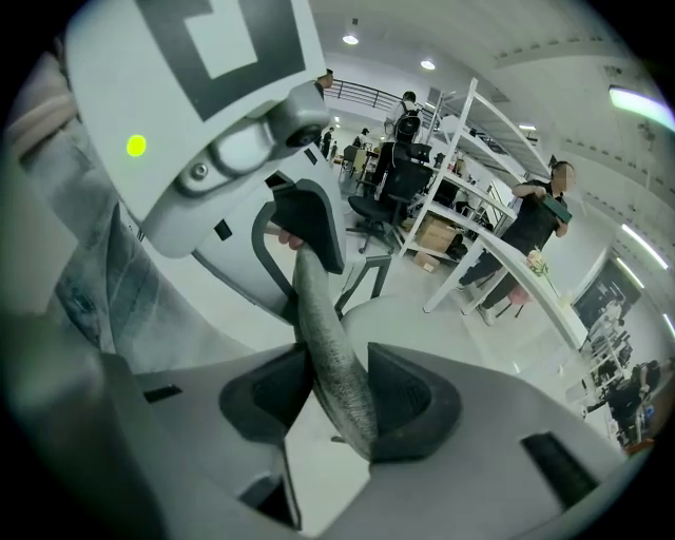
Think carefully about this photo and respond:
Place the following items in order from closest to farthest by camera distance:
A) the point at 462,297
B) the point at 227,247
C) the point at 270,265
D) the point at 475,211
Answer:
the point at 227,247, the point at 270,265, the point at 462,297, the point at 475,211

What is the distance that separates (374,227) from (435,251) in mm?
790

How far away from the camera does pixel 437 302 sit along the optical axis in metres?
1.13

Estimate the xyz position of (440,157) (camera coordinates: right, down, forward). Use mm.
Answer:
(1091, -1182, 1361)

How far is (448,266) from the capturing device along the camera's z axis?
192.2 centimetres

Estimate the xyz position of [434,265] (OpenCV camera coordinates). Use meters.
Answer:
(1.069, -0.007, 1.656)

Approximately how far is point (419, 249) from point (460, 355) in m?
1.18

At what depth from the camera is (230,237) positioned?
7.1 cm

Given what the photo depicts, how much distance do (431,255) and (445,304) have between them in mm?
684

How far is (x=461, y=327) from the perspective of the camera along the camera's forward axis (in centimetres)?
115.1

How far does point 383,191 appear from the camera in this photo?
1698 millimetres

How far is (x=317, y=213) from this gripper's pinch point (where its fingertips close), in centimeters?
9.9

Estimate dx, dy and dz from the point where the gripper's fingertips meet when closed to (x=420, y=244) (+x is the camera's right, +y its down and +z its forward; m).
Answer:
(0.936, -0.305, 1.612)

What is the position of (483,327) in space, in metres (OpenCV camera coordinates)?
(1.439, 0.620, 1.210)

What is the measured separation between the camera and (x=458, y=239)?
1706 mm

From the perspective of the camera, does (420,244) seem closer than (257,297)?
No

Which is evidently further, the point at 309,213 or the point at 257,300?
the point at 309,213

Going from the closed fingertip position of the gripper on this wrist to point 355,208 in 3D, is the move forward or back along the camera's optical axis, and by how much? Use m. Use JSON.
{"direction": "forward", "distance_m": 1.422}

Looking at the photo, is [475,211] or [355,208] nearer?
[355,208]

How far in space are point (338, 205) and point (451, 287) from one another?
1.22 metres

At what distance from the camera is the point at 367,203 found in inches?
64.39

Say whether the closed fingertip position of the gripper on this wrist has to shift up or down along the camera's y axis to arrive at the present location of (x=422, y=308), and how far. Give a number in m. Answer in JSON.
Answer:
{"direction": "down", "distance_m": 0.312}

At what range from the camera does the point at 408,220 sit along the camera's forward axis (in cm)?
195.3

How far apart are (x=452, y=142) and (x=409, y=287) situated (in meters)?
1.41

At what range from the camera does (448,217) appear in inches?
58.19

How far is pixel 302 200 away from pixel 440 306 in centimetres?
157.7

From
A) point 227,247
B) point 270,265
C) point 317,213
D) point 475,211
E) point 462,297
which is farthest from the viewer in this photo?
point 475,211
